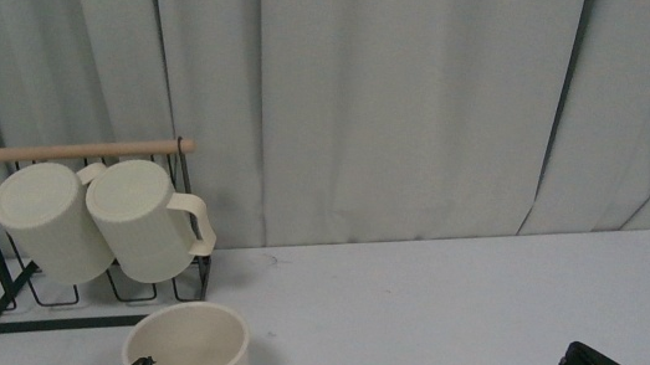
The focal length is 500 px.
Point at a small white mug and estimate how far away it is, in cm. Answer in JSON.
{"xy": [39, 202], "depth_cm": 42.8}
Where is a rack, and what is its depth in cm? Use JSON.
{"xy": [170, 150], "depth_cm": 49.5}
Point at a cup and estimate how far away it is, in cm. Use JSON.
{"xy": [195, 342], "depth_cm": 42.8}
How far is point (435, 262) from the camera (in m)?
0.624
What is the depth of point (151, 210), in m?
0.425
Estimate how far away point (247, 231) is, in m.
0.645
